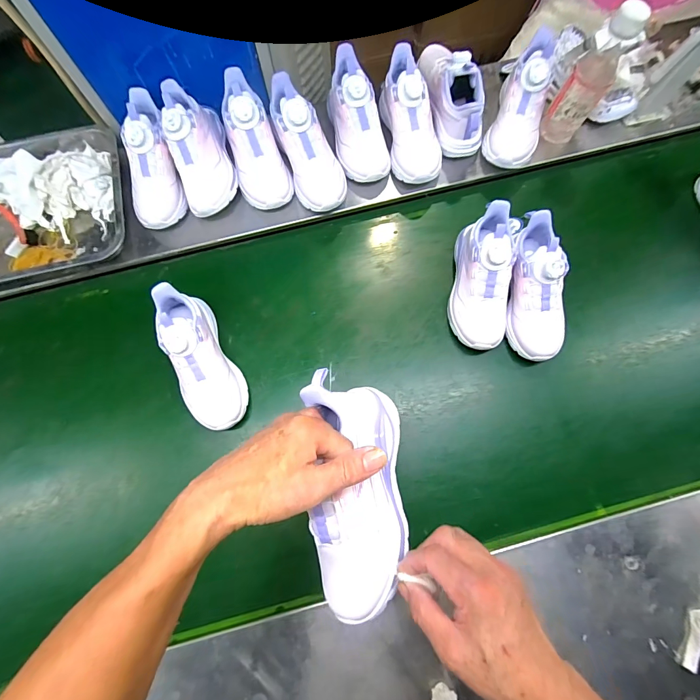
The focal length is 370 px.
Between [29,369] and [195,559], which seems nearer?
[195,559]

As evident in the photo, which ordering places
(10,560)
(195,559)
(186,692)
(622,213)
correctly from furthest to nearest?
1. (622,213)
2. (10,560)
3. (186,692)
4. (195,559)

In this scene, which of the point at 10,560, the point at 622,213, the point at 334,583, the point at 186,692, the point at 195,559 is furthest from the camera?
the point at 622,213

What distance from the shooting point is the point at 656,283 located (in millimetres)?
625

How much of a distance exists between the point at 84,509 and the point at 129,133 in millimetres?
572

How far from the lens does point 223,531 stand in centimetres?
24.9

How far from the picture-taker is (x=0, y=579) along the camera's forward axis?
1.772ft

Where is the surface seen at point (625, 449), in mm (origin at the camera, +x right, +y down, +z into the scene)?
(425, 154, 564)

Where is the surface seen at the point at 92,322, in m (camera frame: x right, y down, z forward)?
(-0.429, -0.045, 0.610)

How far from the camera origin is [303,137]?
571 millimetres

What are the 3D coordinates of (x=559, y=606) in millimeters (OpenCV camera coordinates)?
(269, 330, 470)

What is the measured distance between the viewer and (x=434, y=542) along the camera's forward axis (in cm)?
32.6

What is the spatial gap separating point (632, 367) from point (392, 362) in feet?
1.273

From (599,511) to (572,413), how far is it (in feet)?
0.460

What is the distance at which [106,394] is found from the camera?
582 mm

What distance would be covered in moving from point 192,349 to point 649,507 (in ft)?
2.212

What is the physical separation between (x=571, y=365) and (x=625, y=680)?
0.403 metres

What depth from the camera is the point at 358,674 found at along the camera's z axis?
459 millimetres

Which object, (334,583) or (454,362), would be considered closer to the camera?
(334,583)

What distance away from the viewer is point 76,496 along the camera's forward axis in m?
0.558

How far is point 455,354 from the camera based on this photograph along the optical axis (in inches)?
23.48

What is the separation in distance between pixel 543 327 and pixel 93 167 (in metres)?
0.782

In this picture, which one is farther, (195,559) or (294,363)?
(294,363)
